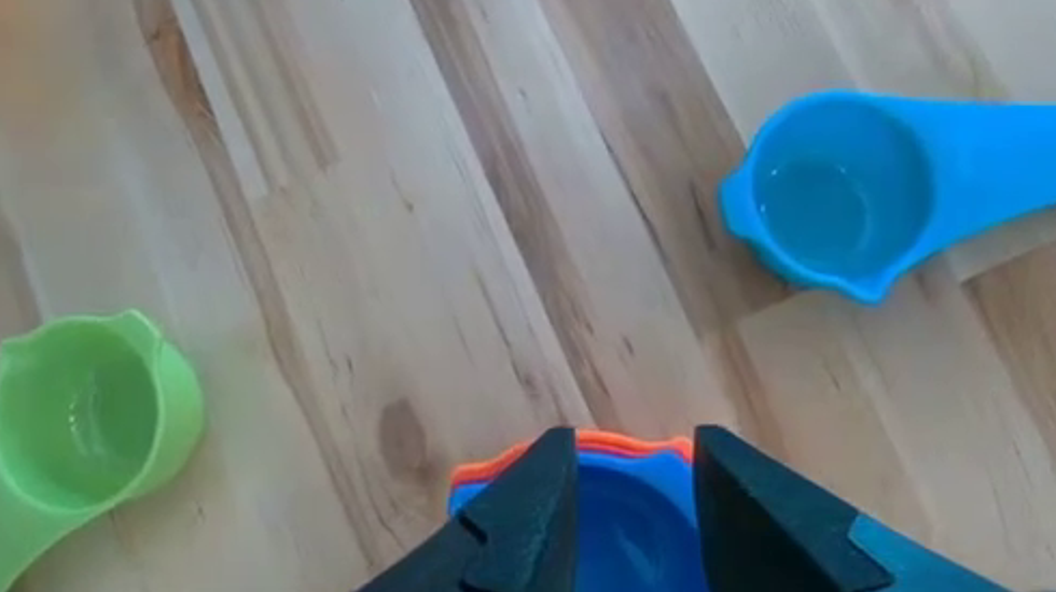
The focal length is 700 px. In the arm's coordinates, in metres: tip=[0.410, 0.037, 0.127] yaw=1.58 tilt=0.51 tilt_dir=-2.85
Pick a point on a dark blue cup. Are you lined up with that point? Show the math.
Dark blue cup: at (617, 560)
Going straight down, the gripper lands at: (659, 445)
Offset right in the image ≈ -0.013 m
Offset up in the image ≈ -0.036 m
Image right, in the arm's axes = (cos(yaw), sin(yaw)) = (cos(1.58), sin(1.58)) = (-0.009, 1.000)
Image up, in the arm's axes = (-sin(yaw), cos(yaw)) = (-1.000, -0.009)
Move = offset right · image right + offset up · image up = -0.013 · (-0.009, 1.000) + (-0.036) · (-1.000, -0.009) = (0.036, -0.013) m
Target = tip + move = (0.410, 0.037) + (0.036, -0.013) = (0.446, 0.024) m
Length of the move = √(0.036² + (-0.013)²) = 0.038 m
Lined up (within 0.02 m)? 0.038 ≥ 0.02, so no
